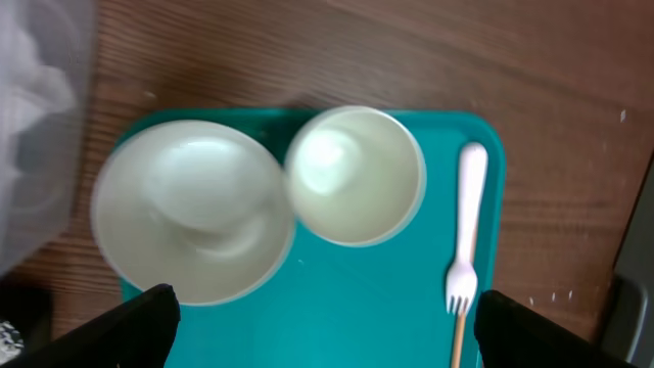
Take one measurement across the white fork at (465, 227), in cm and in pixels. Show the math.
Physical span ≈ 15.6 cm
Opposite edges: (458, 314), (473, 144)
Span in the image = √((473 - 458)² + (314 - 144)²) = 171 px
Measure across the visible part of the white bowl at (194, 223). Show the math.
Physical span ≈ 12.0 cm
Opposite edges: (98, 179), (290, 243)
Span in the image = √((290 - 98)² + (243 - 179)²) = 202 px
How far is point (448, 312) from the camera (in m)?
0.310
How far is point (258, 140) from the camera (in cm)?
24.8
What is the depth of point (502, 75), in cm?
27.7
